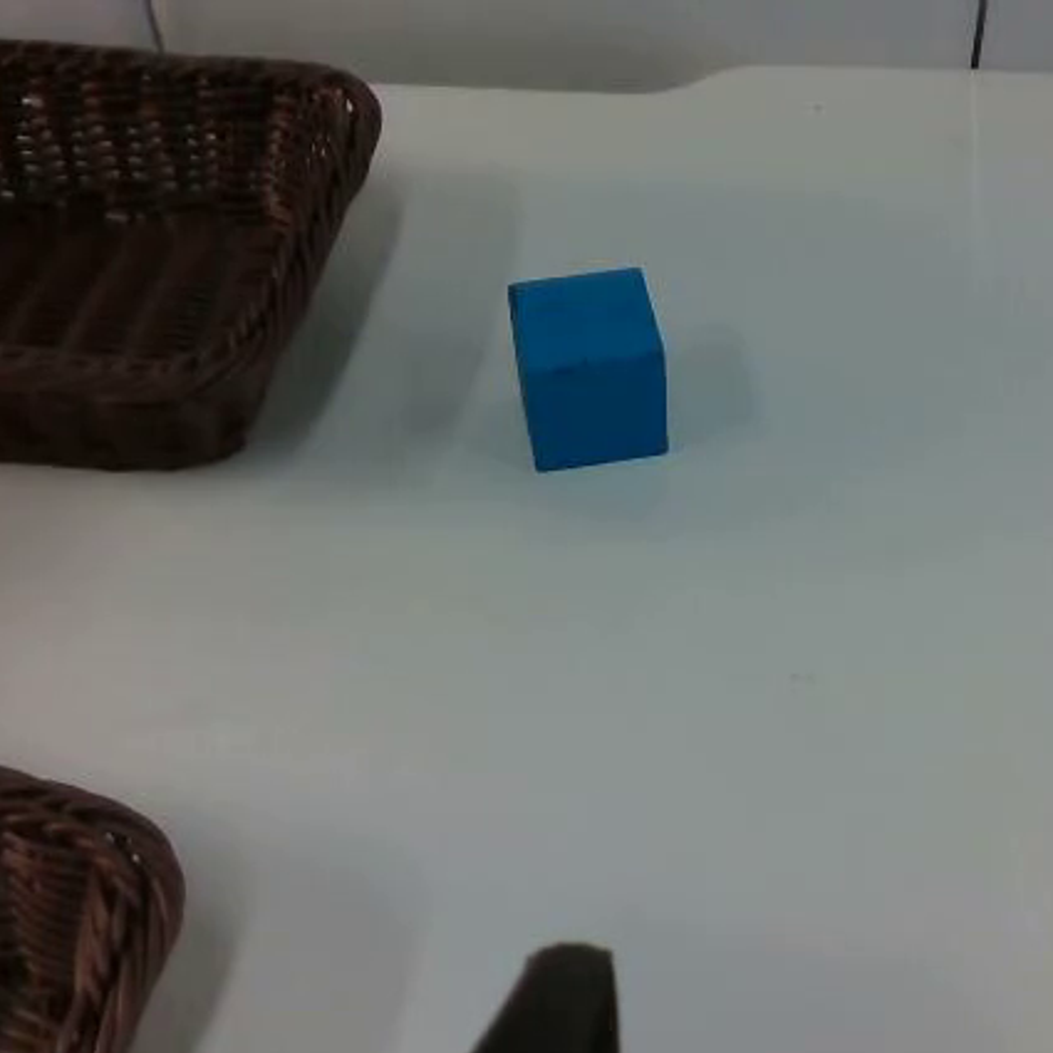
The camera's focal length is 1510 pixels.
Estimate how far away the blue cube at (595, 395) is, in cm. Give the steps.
Real span ≈ 6.5 cm
Opposite edges: (579, 277), (605, 461)
Apparent span = √((605 - 579)² + (461 - 277)²) = 186 px
Depth = focal length × real span / apparent span = 1510 × 6.5 / 186 = 52.8 cm
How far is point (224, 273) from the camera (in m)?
0.598
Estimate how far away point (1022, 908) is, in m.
0.430
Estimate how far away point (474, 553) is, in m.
0.522
